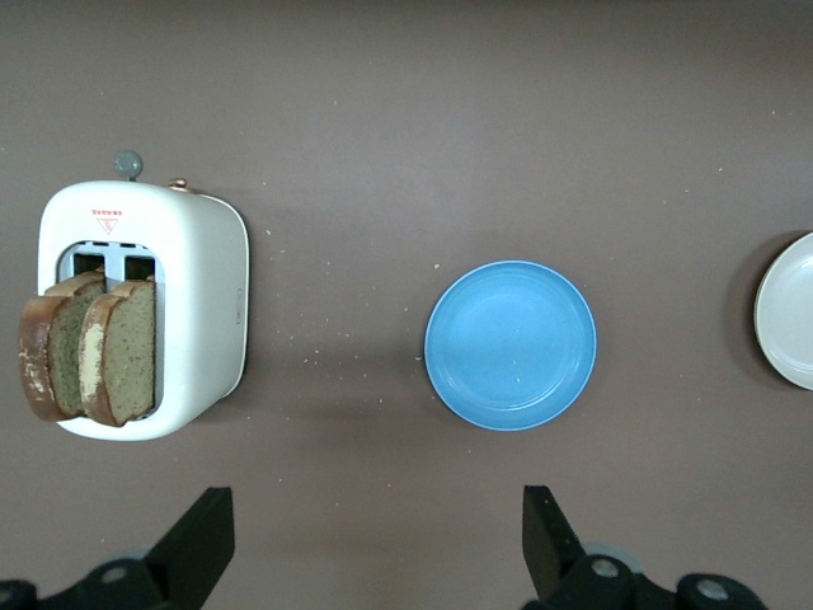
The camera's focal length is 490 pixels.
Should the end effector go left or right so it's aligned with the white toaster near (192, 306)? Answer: Left.
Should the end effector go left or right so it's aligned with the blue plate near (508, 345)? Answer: Right.
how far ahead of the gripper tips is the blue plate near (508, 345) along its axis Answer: About 41.7 cm.
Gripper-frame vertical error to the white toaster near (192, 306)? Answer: 4.3 cm up.
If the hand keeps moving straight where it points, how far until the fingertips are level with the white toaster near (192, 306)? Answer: About 25.7 cm.
